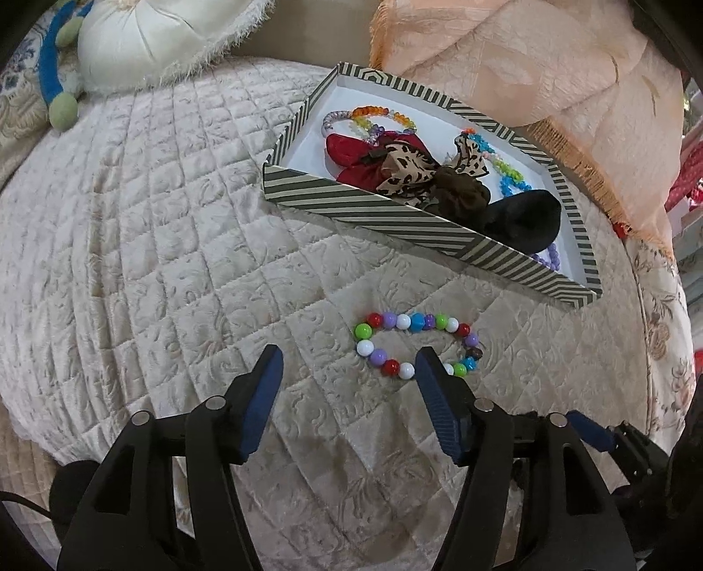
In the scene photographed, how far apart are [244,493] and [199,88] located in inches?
16.16

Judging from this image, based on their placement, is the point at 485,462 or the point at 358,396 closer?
the point at 485,462

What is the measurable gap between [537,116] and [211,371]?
0.507 metres

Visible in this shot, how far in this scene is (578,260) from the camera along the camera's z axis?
227 mm

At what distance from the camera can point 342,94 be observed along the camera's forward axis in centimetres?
26.5

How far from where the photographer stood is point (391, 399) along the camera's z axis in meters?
0.142

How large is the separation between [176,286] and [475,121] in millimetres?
374

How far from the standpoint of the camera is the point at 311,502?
4.33 inches

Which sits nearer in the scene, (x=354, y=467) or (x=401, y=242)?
(x=354, y=467)

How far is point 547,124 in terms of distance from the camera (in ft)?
0.952

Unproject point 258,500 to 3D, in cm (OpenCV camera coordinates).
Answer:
(-4.7, 11.2, 10.5)

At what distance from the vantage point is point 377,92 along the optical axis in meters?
0.274

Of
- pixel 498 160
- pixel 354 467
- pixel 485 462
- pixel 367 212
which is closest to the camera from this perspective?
pixel 485 462

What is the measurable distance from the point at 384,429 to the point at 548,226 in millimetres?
202

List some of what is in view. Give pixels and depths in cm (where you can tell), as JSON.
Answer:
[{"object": "striped box", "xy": [396, 213], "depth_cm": 16.6}, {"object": "multicoloured bead bracelet", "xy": [415, 347]}]

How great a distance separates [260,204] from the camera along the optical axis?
7.13 inches

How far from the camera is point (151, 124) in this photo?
19.8 centimetres

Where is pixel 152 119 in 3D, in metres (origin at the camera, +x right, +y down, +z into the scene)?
(-0.220, -0.190, 0.201)
